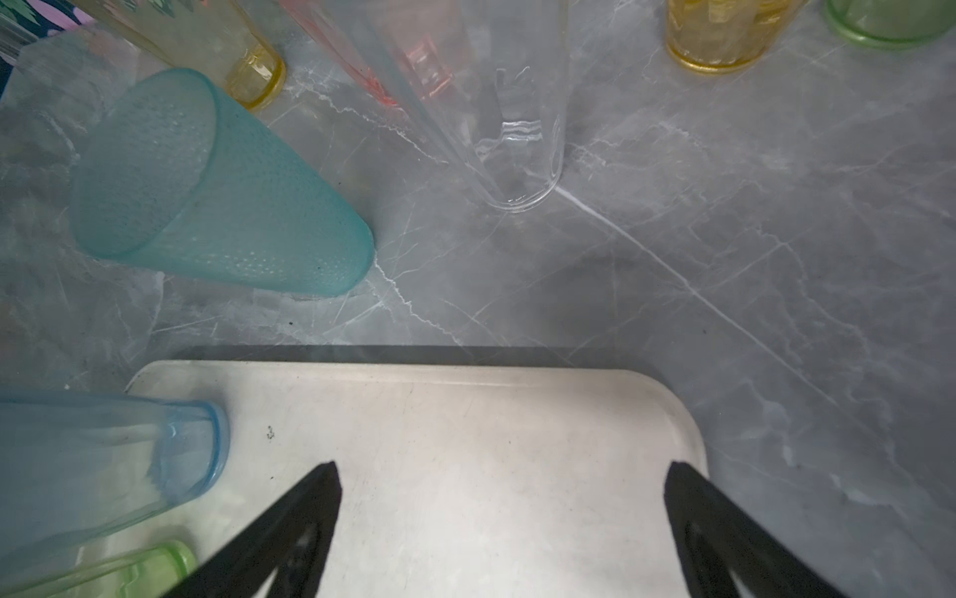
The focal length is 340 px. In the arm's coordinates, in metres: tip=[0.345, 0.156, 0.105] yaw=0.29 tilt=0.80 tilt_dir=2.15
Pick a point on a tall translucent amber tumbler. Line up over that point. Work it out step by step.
Tall translucent amber tumbler: pixel (722, 34)
Spot straight below the gripper: (543, 440)
Gap right in the image ≈ 0.108 m
Gap up in the image ≈ 0.194 m
Image right, in the arm's axes = (cos(yaw), sin(yaw)) = (cos(0.29), sin(0.29)) = (0.958, 0.286)
Image up, in the arm's axes = (-sin(yaw), cos(yaw)) = (-0.286, 0.958)
Move = gap right * image right + gap up * image up = 0.108 * (0.958, 0.286) + 0.194 * (-0.286, 0.958) = (0.048, 0.217) m
New position = tip + move = (0.345, 0.156) + (0.048, 0.217) = (0.393, 0.373) m
Distance to move = sqrt(0.048^2 + 0.217^2) = 0.222 m
Already lined up (within 0.02 m)? 0.222 >= 0.02, so no
